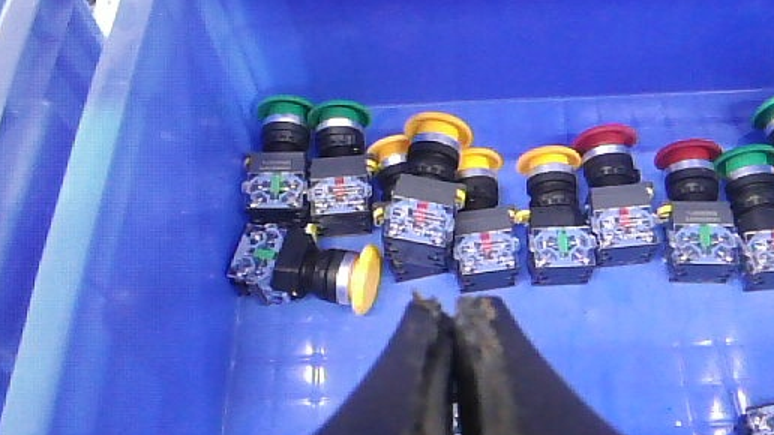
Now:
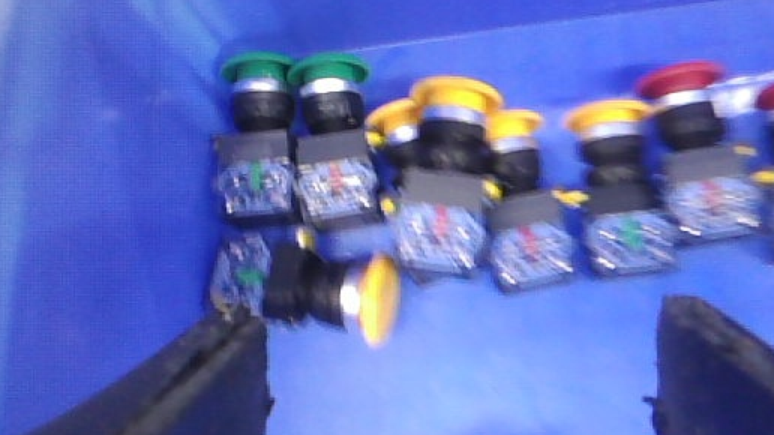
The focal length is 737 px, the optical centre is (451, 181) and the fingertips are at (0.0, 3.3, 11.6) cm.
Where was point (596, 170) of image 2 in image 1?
[539, 197]
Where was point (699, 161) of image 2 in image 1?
[617, 193]
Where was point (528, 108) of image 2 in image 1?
[491, 149]
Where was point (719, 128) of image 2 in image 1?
[630, 173]
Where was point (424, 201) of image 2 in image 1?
[411, 197]
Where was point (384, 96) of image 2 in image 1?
[381, 137]
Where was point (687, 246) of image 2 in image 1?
[606, 263]
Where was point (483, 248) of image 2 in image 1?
[451, 243]
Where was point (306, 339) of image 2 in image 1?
[304, 308]
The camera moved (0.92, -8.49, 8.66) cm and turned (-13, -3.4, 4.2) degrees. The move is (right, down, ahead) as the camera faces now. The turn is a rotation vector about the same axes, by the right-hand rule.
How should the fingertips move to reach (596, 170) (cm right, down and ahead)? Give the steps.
Same point in image 1: (539, 197)
Lens distortion: small
Corrected for the turn = (539, 197) rotated by (13, 3.4, -4.2) degrees = (581, 19)
Parallax in y = 19 − 170 = -151 px
Pixels from centre = 19 − 181 = -162 px
Depth = (focal length × move down − pixels from centre × move ahead) ÷ parallax = (737 × (-8.49) − (-162) × 8.66) ÷ (-151) = (-6257.13 − (-1402.92)) ÷ (-151) = -4854.21 ÷ (-151) = 32.1 cm
Right of the camera = (x − centre x) × depth ÷ focal length = (596 − 451) × 32.1 ÷ 737 = 6.3 cm
Down from the camera = (y − centre y) × depth ÷ focal length = (170 − 181) × 32.1 ÷ 737 = -0.5 cm
From the fingertips = (right, down, depth) − fingertips = (6.3, -0.5, 32.1) − (0.0, 3.3, 11.6) = (6.3, -3.8, 20.5) cm
Between the fingers? no
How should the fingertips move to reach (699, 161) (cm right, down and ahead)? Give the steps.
Same point in image 1: (617, 193)
Lens distortion: small
Corrected for the turn = (617, 193) rotated by (13, 3.4, -4.2) degrees = (663, 8)
Parallax in y = 8 − 161 = -153 px
Pixels from centre = 8 − 181 = -173 px
Depth = (focal length × move down − pixels from centre × move ahead) ÷ parallax = (737 × (-8.49) − (-173) × 8.66) ÷ (-153) = (-6257.13 − (-1498.18)) ÷ (-153) = -4758.95 ÷ (-153) = 31.1 cm
Right of the camera = (x − centre x) × depth ÷ focal length = (699 − 451) × 31.1 ÷ 737 = 10.5 cm
Down from the camera = (y − centre y) × depth ÷ focal length = (161 − 181) × 31.1 ÷ 737 = -0.8 cm
From the fingertips = (right, down, depth) − fingertips = (10.5, -0.8, 31.1) − (0.0, 3.3, 11.6) = (10.5, -4.1, 19.5) cm
Between the fingers? no
